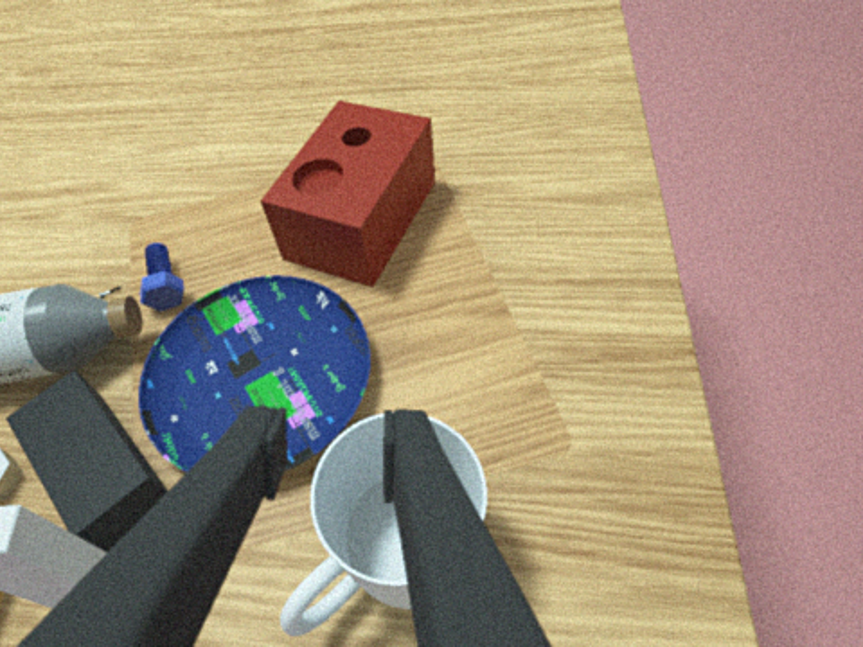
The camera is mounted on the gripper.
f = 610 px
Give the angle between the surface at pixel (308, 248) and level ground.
approx. 90°

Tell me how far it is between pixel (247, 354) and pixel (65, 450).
approx. 5 in

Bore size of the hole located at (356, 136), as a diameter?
approx. 1 in

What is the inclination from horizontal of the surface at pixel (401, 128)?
approx. 0°

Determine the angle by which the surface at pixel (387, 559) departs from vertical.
approx. 90°

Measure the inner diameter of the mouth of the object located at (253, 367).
approx. 6 in

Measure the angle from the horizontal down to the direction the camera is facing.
approx. 55°

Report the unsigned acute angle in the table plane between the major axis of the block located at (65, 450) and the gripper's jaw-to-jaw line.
approx. 47°

